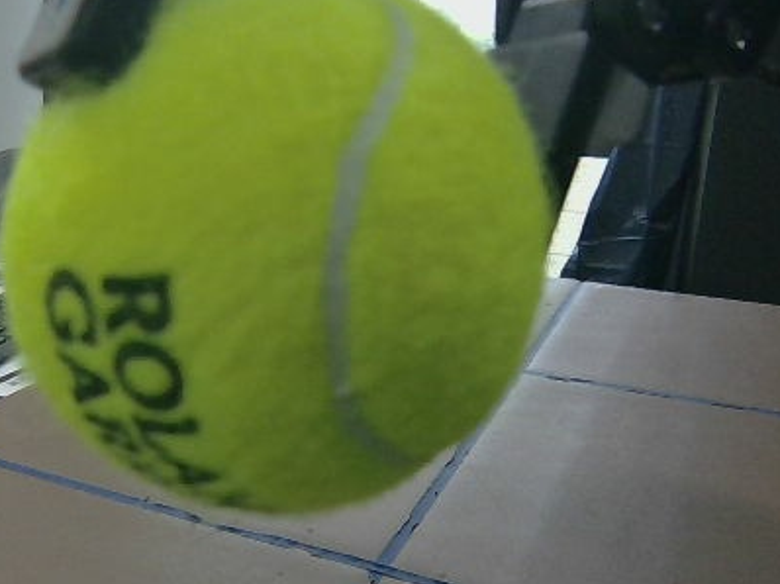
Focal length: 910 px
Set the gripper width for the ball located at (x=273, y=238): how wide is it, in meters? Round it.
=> 0.08 m
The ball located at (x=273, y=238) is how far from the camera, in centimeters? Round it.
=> 12 cm
